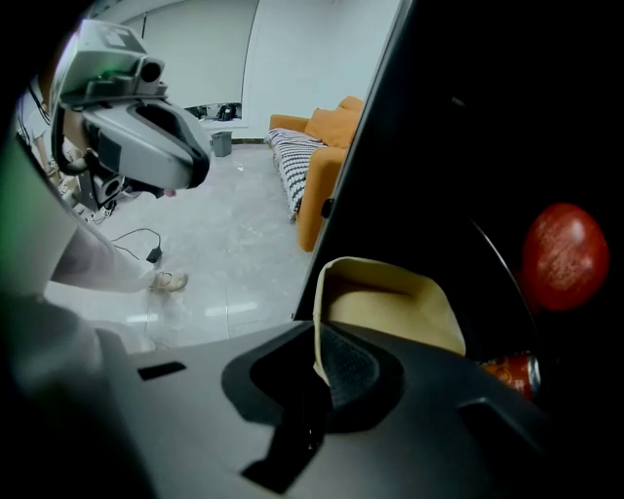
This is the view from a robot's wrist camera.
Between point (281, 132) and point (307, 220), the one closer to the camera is point (307, 220).
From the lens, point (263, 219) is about 91 centimeters away.
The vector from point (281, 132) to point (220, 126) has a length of 130 centimeters.
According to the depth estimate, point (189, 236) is 72 centimeters from the camera.
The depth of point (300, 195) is 52 centimeters.
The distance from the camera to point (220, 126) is 156 centimeters.
